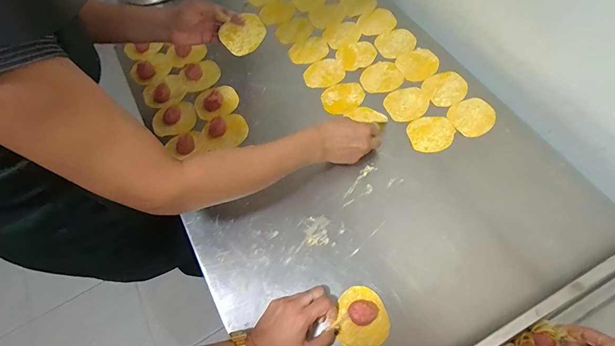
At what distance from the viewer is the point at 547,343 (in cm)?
41.2

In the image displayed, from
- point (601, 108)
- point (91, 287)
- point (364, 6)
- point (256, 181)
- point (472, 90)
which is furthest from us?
point (91, 287)

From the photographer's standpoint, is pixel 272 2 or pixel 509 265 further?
pixel 272 2

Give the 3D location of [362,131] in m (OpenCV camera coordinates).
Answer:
(0.087, -0.065, 0.529)

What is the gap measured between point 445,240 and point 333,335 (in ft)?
0.725

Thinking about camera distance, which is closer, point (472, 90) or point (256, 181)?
point (256, 181)

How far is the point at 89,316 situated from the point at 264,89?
1.301m

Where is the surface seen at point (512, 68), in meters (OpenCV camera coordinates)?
(0.387, -0.198, 0.627)

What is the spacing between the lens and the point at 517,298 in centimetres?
47.6

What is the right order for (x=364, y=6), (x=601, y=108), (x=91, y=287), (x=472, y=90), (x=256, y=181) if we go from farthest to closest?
1. (x=91, y=287)
2. (x=364, y=6)
3. (x=472, y=90)
4. (x=601, y=108)
5. (x=256, y=181)

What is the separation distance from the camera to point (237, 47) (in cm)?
62.7

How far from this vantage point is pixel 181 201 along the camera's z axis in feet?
1.367

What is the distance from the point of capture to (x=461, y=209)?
0.536m

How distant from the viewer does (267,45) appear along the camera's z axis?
0.721 metres

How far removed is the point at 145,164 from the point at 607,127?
0.660 m

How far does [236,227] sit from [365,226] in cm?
21.0

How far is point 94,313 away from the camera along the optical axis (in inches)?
55.47

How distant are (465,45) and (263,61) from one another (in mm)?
418

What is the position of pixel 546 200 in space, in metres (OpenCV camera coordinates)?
(0.376, 0.043, 0.521)

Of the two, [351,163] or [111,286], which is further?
[111,286]

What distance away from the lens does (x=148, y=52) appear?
73.4 centimetres

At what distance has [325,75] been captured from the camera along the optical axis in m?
0.685

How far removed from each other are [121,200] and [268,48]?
45.2 centimetres
